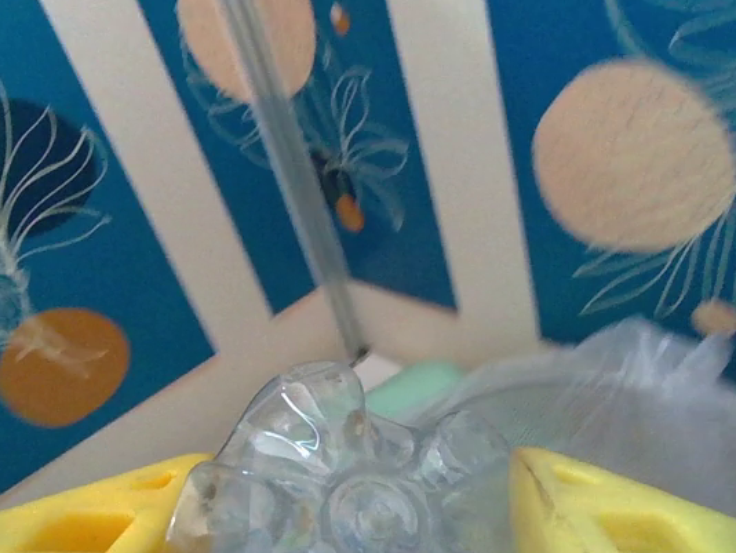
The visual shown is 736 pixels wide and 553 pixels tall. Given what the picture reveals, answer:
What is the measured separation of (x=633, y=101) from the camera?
43.7cm

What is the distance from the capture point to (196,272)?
0.790 metres

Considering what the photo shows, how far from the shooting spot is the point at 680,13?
384mm

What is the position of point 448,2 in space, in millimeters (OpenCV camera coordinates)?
(76, -260, 518)

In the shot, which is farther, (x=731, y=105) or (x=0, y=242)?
(x=0, y=242)

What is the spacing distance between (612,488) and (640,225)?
18.36 inches

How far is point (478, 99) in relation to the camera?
548 millimetres

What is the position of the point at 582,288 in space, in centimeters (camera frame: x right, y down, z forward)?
(22.3, 1.3, 57.0)

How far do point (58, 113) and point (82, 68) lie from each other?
63 millimetres

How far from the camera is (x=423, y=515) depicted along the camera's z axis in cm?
6.9

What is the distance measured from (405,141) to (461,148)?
85 millimetres

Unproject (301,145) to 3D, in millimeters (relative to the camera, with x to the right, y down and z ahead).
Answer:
(-102, -199, 825)

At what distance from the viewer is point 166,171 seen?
73.4cm

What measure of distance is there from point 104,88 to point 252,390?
1.650ft

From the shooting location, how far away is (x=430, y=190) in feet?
2.187

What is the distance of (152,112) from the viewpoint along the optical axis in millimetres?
709

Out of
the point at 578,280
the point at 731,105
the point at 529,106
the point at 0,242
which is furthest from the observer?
the point at 0,242

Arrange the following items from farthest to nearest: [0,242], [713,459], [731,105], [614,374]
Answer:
[0,242]
[731,105]
[614,374]
[713,459]

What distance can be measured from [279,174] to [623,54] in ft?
1.765

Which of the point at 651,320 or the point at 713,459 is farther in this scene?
the point at 651,320

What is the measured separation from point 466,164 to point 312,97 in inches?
10.55

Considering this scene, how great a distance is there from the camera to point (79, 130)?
2.158 ft
